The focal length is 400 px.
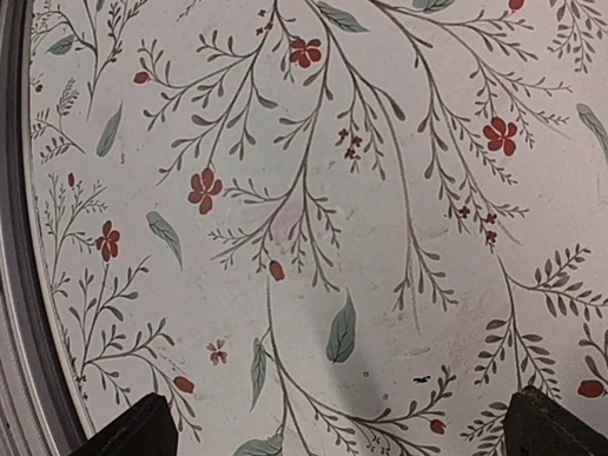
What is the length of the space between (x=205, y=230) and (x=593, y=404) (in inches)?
6.76

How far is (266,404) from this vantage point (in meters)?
0.154

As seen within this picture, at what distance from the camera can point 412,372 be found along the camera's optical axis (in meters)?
0.137

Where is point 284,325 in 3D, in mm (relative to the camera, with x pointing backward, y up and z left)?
(-154, -38, 8)

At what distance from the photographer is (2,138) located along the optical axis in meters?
0.242

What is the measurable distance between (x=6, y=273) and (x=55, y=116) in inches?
4.33

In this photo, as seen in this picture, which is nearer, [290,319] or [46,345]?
[290,319]

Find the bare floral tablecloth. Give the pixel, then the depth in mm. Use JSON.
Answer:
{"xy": [347, 169], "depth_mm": 151}

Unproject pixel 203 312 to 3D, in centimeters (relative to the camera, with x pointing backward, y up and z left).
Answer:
(-16.6, -3.6, 4.3)

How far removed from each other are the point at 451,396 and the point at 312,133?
0.114 m

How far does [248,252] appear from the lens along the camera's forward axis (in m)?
0.161

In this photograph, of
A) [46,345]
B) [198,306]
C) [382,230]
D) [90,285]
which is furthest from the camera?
[46,345]

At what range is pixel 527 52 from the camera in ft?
0.427

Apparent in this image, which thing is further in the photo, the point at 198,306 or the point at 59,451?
the point at 59,451

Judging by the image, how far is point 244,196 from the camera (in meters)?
0.164

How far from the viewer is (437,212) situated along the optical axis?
13.8 cm

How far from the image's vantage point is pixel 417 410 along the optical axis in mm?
135

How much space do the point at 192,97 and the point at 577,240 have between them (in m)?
0.174
